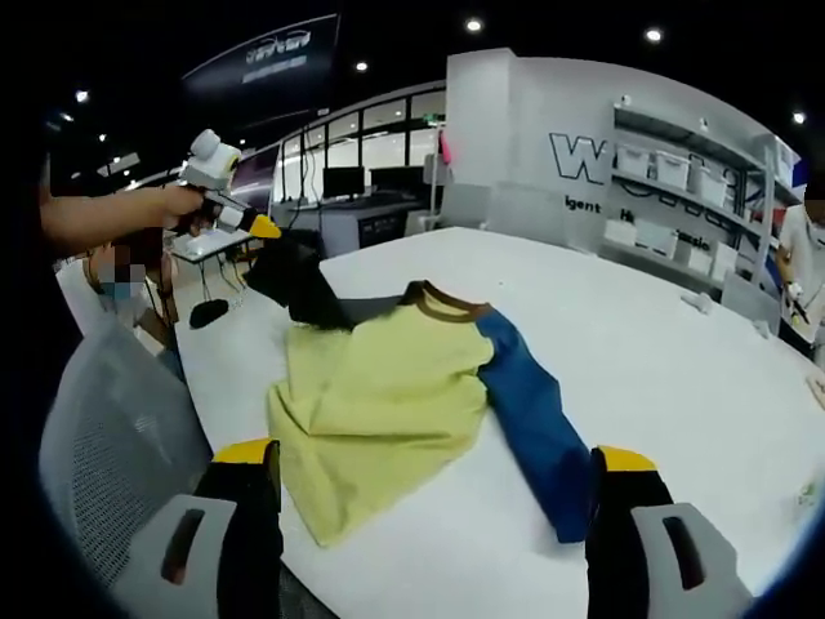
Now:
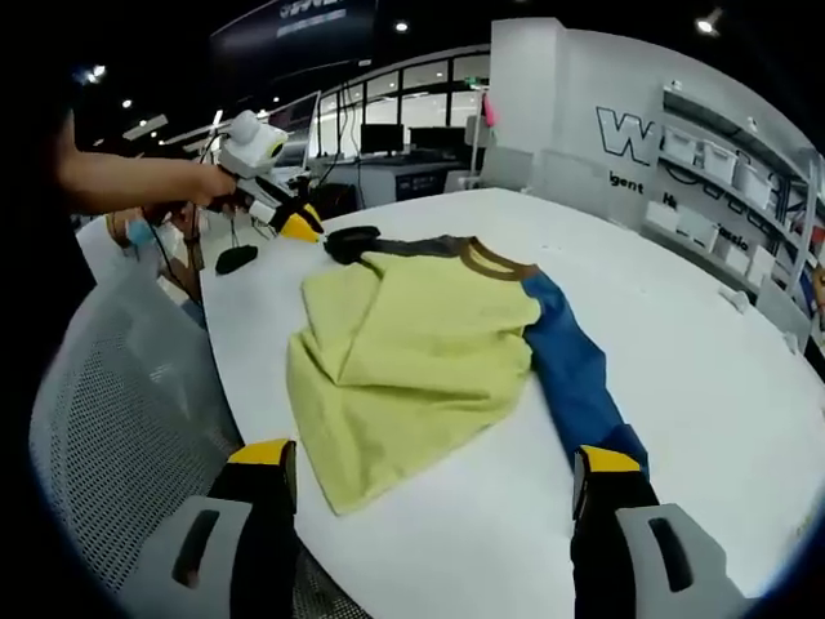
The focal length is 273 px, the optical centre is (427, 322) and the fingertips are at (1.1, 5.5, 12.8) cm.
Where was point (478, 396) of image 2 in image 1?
[439, 435]
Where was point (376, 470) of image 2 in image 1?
[351, 507]
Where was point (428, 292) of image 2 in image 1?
[389, 342]
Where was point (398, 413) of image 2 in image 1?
[367, 456]
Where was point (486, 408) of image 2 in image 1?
[447, 445]
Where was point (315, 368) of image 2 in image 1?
[289, 420]
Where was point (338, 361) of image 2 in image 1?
[309, 414]
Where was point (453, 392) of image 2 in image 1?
[415, 434]
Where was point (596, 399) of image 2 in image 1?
[552, 425]
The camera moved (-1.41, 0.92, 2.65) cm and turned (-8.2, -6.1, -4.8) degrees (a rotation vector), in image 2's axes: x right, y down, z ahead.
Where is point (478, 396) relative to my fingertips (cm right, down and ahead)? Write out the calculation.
Match in image 1: (439, 435)
Lens distortion: too large to triangulate
Depth ≈ 21.9 cm
Right of the camera ≈ 4.3 cm
Down from the camera ≈ 6.2 cm
From the fingertips = (right, down, depth) − fingertips = (4.3, 6.2, 21.9) − (1.1, 5.5, 12.8) = (3.2, 0.7, 9.1) cm
Would closing now pinch that exact spot? no
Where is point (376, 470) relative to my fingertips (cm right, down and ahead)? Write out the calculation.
Match in image 1: (351, 507)
Lens distortion: too large to triangulate
Depth ≈ 16.9 cm
Right of the camera ≈ -3.6 cm
Down from the camera ≈ 10.3 cm
From the fingertips = (right, down, depth) − fingertips = (-3.6, 10.3, 16.9) − (1.1, 5.5, 12.8) = (-4.7, 4.8, 4.1) cm
Would closing now pinch that exact spot? no
